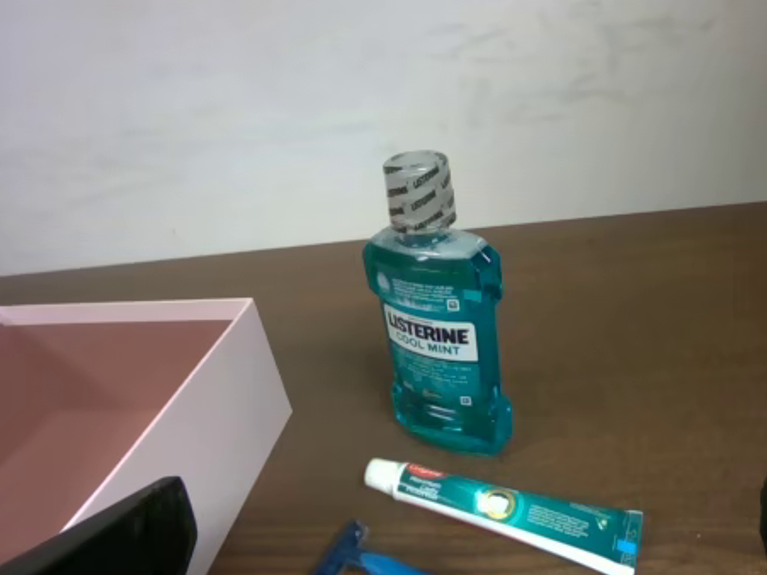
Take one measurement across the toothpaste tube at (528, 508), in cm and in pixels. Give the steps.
Real size ≈ 12.9 cm
Edge pixels: (401, 462), (639, 549)
Size in pixels = √((639 − 401)² + (549 − 462)²) = 253 px
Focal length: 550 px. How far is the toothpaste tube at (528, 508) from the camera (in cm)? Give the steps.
Distance from the camera = focal length × real size ÷ size in pixels = 550 × 12.9 ÷ 253 = 28.0 cm
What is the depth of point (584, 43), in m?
0.52
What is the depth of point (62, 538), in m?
0.07
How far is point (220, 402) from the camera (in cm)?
31.1
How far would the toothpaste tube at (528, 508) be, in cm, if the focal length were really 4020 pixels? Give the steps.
Distance from the camera = focal length × real size ÷ size in pixels = 4020 × 12.9 ÷ 253 = 205.0 cm
